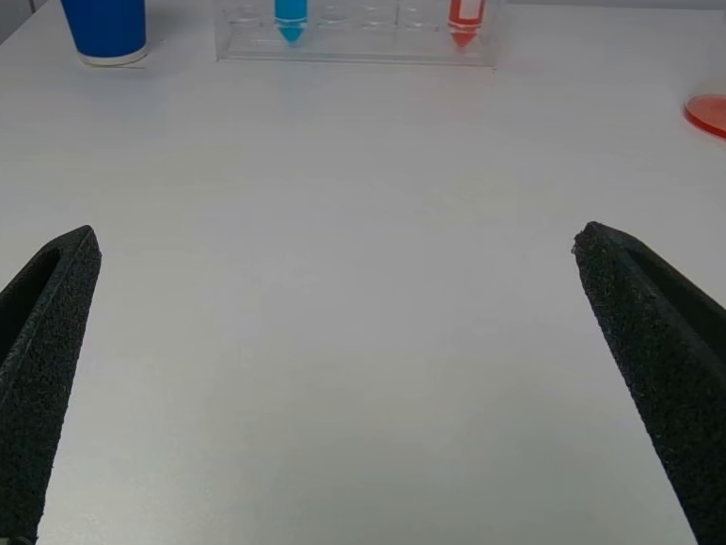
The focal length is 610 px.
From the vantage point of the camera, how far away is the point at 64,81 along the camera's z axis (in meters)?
0.46

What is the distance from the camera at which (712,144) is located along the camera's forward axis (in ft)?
1.48

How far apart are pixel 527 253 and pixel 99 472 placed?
0.791 feet

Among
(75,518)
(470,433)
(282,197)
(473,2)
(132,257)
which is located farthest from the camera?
(473,2)

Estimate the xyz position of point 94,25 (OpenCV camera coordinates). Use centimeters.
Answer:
(-21.4, -19.7, 45.9)

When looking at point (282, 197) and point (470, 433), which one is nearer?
point (470, 433)

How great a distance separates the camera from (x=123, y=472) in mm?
226

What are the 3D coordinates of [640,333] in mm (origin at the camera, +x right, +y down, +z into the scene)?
(45, 10, 105)

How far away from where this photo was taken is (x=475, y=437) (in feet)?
0.83

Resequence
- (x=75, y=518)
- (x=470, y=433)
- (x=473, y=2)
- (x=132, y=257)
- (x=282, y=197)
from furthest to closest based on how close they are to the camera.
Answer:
(x=473, y=2)
(x=282, y=197)
(x=132, y=257)
(x=470, y=433)
(x=75, y=518)

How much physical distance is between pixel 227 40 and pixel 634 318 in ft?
1.58

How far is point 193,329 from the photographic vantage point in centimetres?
28.1

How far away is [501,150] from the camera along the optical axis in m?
0.42

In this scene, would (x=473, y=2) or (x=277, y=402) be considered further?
(x=473, y=2)

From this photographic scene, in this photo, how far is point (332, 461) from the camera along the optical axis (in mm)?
239

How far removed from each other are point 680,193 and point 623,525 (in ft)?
0.80

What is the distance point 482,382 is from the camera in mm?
275

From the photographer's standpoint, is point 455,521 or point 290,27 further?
point 290,27

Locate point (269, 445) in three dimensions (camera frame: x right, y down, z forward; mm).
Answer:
(-38, 69, 241)

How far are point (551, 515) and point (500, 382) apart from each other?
0.198 ft

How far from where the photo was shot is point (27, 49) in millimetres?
507

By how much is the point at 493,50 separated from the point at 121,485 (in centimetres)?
45.7

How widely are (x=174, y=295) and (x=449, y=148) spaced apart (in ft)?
0.72
